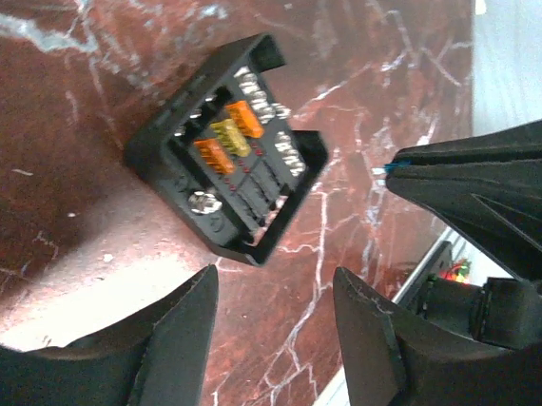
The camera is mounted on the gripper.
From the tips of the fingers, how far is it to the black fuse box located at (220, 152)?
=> Around 5.5 centimeters, I'd say.
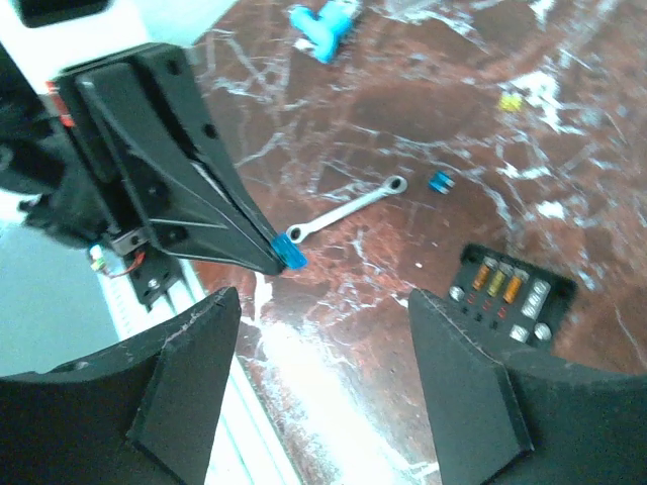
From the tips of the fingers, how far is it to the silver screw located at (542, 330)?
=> Around 22.3 centimeters, I'd say.
